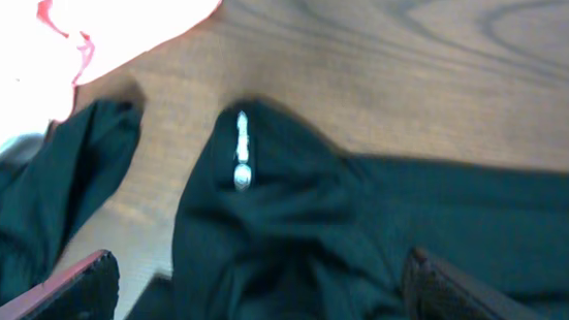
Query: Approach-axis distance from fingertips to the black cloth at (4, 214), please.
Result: 0.135 meters
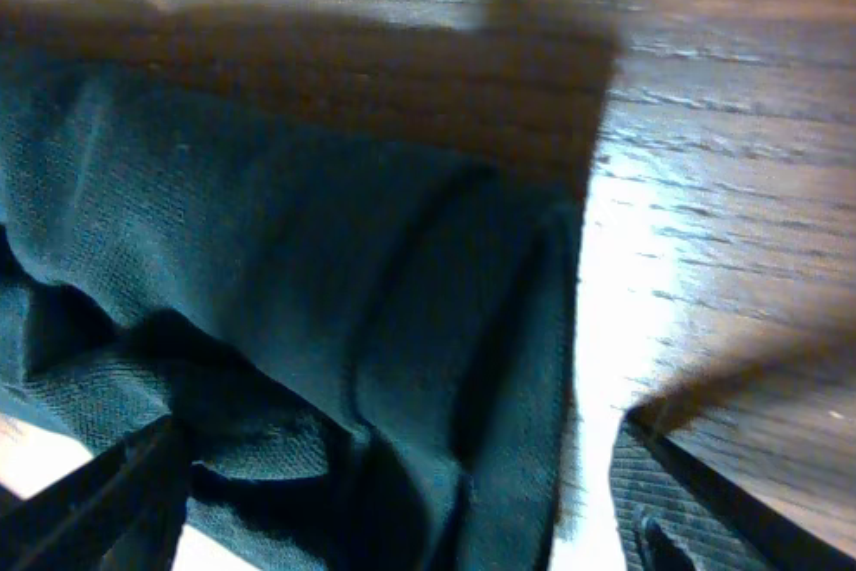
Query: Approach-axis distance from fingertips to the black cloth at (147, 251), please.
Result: 0.010 meters
